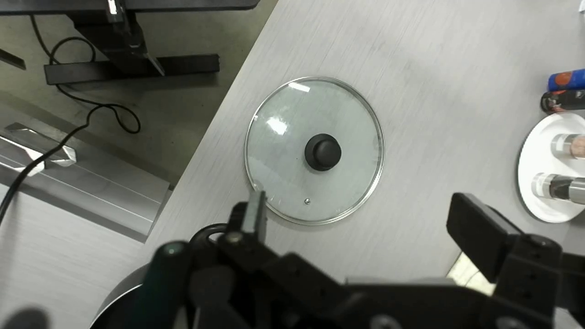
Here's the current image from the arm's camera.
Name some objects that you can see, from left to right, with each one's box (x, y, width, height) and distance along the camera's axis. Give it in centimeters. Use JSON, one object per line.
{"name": "black pot", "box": [90, 223, 137, 106], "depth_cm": 46.3}
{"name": "glass pot lid", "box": [245, 77, 139, 148], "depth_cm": 54.1}
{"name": "white plate", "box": [518, 112, 67, 111], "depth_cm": 68.1}
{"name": "spice jar", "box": [532, 173, 53, 32], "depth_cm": 65.6}
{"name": "spice jar", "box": [551, 134, 34, 25], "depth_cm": 65.3}

